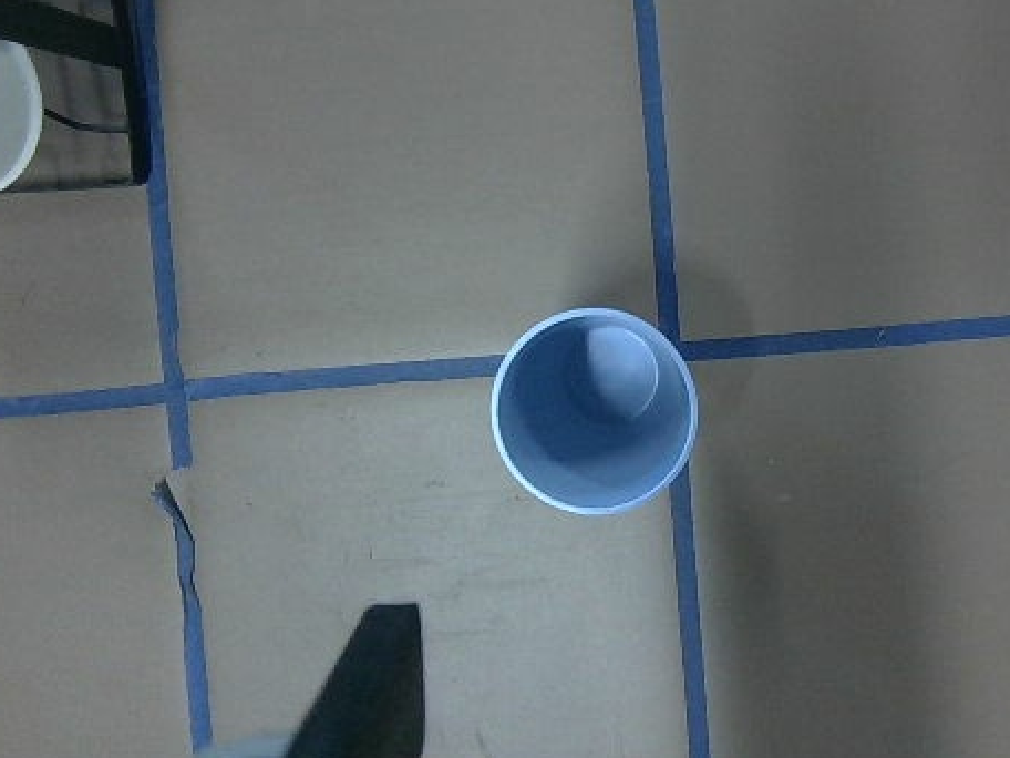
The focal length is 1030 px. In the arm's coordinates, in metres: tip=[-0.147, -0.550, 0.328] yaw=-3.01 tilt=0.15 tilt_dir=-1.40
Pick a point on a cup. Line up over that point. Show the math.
Cup: pixel (594, 391)
Where the gripper would land: (690, 429)
Gap right in the image ≈ -0.043 m
Gap up in the image ≈ 0.008 m
Image right, in the arm's axes = (cos(yaw), sin(yaw)) = (cos(-3.01), sin(-3.01)) = (-0.991, -0.131)
Image up, in the arm's axes = (-sin(yaw), cos(yaw)) = (0.131, -0.991)
Move = gap right × image right + gap up × image up = -0.043 × (-0.991, -0.131) + 0.008 × (0.131, -0.991) = (0.044, -0.002) m
Target = tip + move = (-0.147, -0.550) + (0.044, -0.002) = (-0.103, -0.552) m
Distance to move = √(0.044² + (-0.002)²) = 0.044 m
Lined up before the move (within 0.02 m)? 0.044 ≥ 0.02, so no
